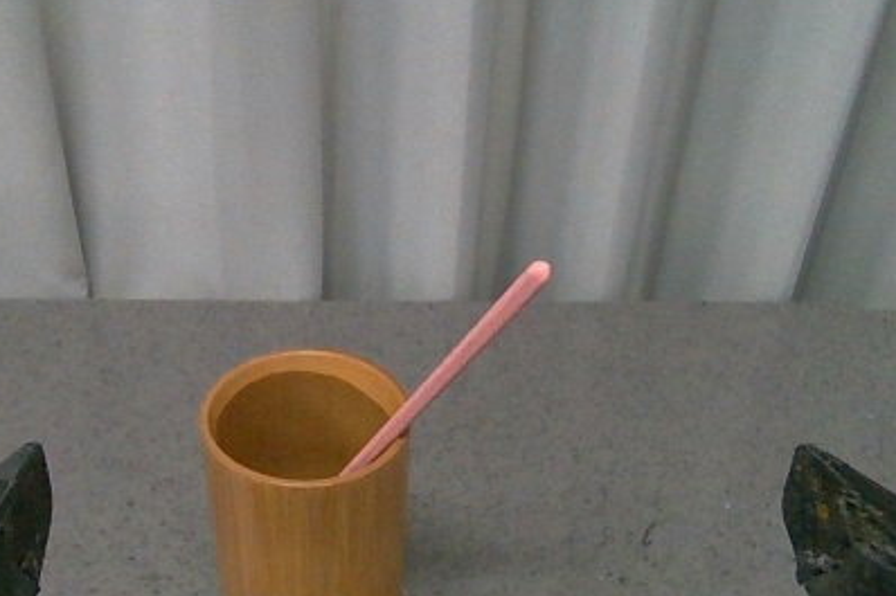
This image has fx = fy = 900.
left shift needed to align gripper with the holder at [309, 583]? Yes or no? yes
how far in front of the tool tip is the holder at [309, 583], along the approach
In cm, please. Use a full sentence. Along the gripper's pointing direction, the holder at [309, 583] lies ahead of the fingertips by 15.8 centimetres.
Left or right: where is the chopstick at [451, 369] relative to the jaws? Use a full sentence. Compared with the jaws, the chopstick at [451, 369] is off to the right.
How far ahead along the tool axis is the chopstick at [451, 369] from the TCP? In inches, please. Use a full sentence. Measured along the approach axis, the fingertips are short of the chopstick at [451, 369] by 6.7 inches.
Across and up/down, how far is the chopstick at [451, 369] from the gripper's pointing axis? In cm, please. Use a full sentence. In gripper coordinates, pointing the fingers straight at the chopstick at [451, 369] calls for a shift of 3.4 centimetres right and 11.2 centimetres down.
